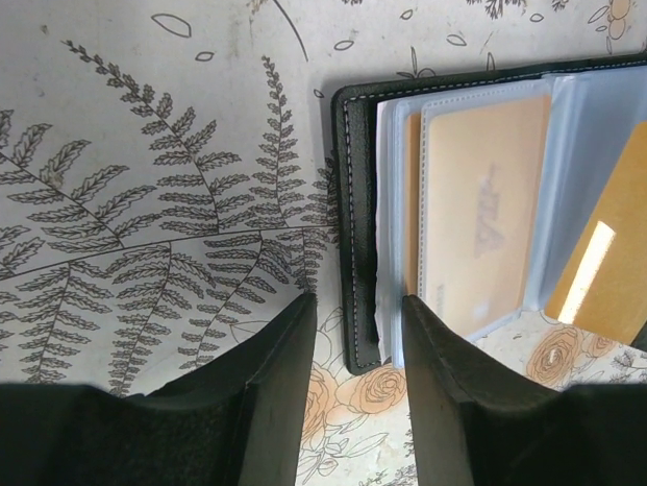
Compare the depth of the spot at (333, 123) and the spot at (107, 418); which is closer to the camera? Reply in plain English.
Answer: The spot at (107, 418) is closest.
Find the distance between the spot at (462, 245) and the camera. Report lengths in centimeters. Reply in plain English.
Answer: About 14.9 cm from the camera.
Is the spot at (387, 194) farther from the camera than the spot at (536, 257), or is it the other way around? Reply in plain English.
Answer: The spot at (536, 257) is the more distant one.
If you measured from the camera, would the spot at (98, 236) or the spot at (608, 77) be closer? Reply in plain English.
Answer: The nearer one is the spot at (98, 236).
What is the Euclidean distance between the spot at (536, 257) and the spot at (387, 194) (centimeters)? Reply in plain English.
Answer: Close to 8.2 cm.
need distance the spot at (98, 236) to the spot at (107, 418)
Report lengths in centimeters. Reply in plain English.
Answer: About 9.3 cm apart.
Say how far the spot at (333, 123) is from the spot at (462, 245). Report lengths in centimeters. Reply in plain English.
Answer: Close to 6.0 cm.
